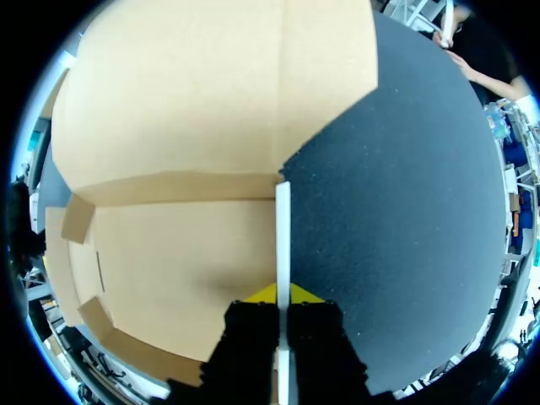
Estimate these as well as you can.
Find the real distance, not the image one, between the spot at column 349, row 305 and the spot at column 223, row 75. 206 mm.
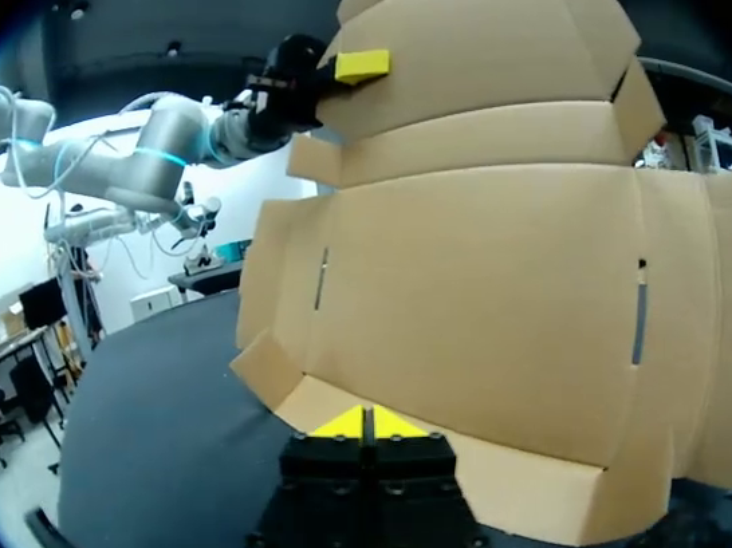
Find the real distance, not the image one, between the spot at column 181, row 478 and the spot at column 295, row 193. 3683 mm.
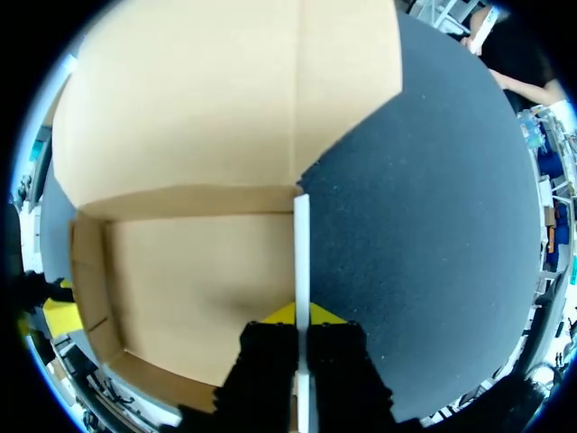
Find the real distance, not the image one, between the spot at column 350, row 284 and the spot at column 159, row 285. 134 mm.
